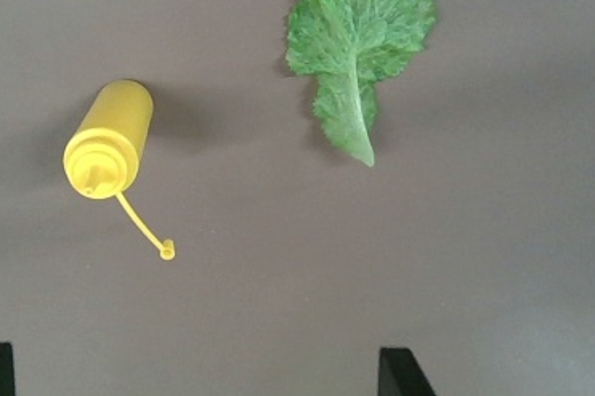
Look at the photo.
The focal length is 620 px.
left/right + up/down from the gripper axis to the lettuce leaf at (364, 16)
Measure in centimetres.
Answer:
It's 11.1 centimetres right and 11.5 centimetres up.
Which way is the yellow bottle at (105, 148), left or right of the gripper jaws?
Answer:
Left, that's it.
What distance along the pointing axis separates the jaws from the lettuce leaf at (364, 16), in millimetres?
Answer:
The lettuce leaf at (364, 16) is 345 millimetres ahead.
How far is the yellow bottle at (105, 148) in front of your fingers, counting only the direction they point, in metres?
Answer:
Still 0.227 metres.
